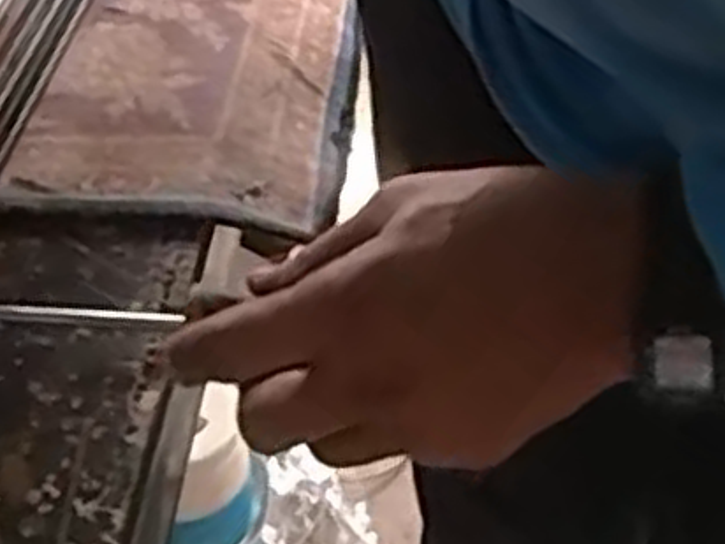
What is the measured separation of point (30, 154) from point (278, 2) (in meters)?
0.178

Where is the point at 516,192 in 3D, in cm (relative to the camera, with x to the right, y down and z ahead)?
(4.7, -2.4, 37.9)

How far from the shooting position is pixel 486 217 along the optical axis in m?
0.372

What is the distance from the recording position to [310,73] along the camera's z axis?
25.36 inches

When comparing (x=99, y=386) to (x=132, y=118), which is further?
(x=132, y=118)

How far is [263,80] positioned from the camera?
0.615 metres

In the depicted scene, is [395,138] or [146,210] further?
[395,138]

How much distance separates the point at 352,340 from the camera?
1.206 ft

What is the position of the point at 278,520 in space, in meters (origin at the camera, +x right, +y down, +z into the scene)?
(-0.090, 0.268, 1.297)

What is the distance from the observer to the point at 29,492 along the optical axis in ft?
1.379

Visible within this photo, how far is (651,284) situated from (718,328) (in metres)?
0.022

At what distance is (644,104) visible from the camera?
44.8 cm

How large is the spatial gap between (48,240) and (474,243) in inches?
9.09

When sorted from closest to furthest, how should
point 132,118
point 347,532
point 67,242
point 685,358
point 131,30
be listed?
point 685,358 < point 67,242 < point 132,118 < point 131,30 < point 347,532

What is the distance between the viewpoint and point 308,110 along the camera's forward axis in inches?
24.40

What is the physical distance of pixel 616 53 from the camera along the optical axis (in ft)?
1.497

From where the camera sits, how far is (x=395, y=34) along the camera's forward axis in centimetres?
58.6

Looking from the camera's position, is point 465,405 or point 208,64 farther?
point 208,64

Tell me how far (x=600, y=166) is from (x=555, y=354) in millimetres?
102

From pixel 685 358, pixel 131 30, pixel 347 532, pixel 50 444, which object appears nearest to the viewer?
pixel 685 358

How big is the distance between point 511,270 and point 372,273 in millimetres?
41

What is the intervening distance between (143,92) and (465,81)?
0.160 metres

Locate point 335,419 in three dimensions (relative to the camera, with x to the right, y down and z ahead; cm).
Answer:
(-0.9, 4.6, 37.8)
